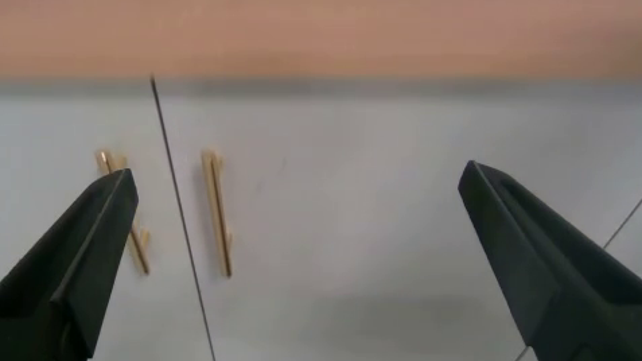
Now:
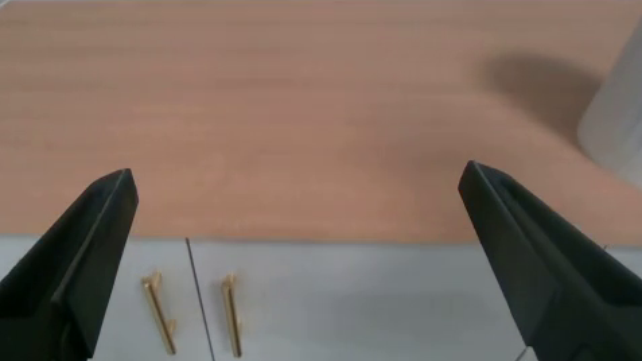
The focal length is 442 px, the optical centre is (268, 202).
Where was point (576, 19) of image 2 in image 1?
out of view
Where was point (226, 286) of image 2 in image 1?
[210, 166]
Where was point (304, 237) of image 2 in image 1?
[311, 70]
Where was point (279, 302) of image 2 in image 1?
[277, 198]
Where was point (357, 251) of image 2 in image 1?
[381, 99]
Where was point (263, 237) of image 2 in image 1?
[255, 70]
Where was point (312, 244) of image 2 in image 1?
[322, 87]
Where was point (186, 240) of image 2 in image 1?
[152, 85]
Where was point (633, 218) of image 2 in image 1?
out of view
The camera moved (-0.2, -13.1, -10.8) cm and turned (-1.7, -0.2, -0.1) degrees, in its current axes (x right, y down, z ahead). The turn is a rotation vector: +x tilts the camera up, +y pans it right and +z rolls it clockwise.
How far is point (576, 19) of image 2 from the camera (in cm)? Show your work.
Match in image 1: out of view, so can't triangulate
Depth ≈ 77.0 cm
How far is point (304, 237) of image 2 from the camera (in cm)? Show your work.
Match in image 1: (311, 70)
Lens distortion: small
Corrected for the turn = (311, 70) rotated by (1.7, 0.2, 0.1) degrees = (313, 56)
Shift in y = 56 - 237 = -181 px
Pixels from centre = 56 - 202 = -146 px
Depth = (focal length × move down - pixels from centre × move ahead) / shift = (442 × (-13.1) - (-146) × (-10.8)) / (-181) = (-5790.2 - 1576.8) / (-181) = -7367 / (-181) = 40.7 cm
